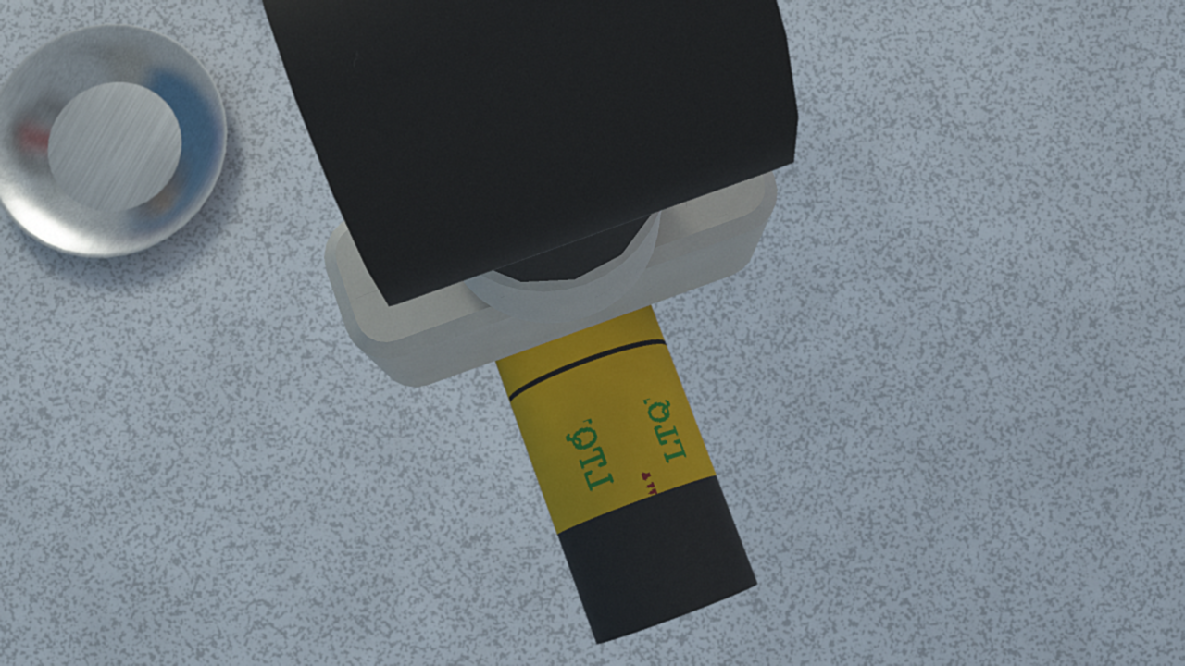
estimated 3D distance, pixel (54, 62) to the plate at (108, 141) (centimetres): 6.0
estimated 3D distance, pixel (926, 335) to pixel (71, 181) (centimetres): 54.8
estimated 3D distance, pixel (157, 135) to pixel (164, 201) (centimetres): 4.5
estimated 3D distance, pixel (330, 203) to pixel (660, 339) (centimetres): 43.1
depth reading for the plate at (108, 141) (centimetres): 85.0
pixel (157, 135) range from camera (centimetres): 85.0
